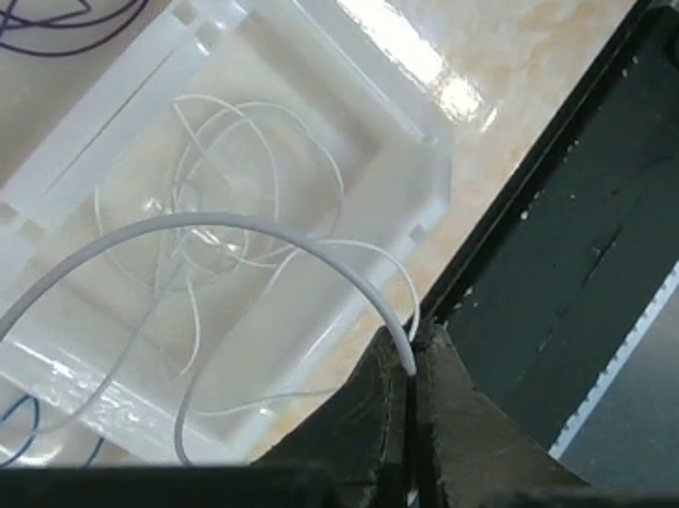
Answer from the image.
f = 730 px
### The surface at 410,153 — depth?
About 32.8 centimetres from the camera.

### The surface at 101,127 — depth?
About 24.8 centimetres from the camera.

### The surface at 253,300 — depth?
About 35.5 centimetres from the camera.

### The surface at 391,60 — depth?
About 32.5 centimetres from the camera.

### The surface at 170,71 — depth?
About 25.1 centimetres from the camera.

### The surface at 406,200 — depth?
About 31.0 centimetres from the camera.

